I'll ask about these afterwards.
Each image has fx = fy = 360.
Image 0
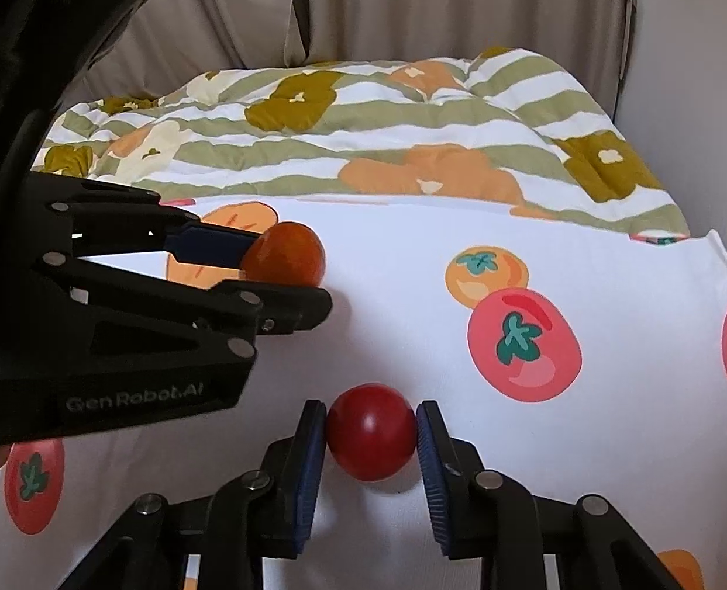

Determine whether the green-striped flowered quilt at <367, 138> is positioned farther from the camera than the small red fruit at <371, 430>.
Yes.
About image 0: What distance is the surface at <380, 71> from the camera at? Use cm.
90.3 cm.
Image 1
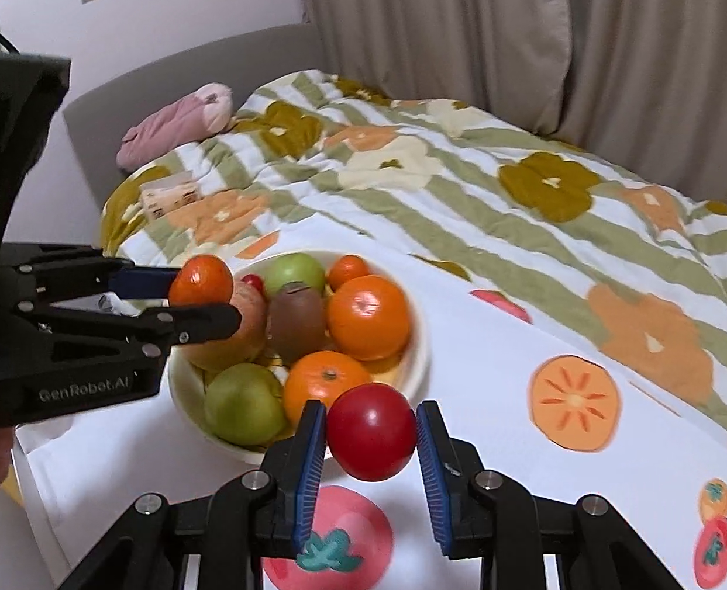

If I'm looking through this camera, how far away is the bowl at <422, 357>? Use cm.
23.3 cm.
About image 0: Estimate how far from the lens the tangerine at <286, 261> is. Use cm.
13.9 cm.
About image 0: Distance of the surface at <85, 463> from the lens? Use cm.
13.6 cm.
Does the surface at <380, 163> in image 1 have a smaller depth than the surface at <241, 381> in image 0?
No.
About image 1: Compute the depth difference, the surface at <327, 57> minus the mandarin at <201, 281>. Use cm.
118.5 cm.
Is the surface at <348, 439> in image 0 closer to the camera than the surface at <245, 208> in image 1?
Yes.
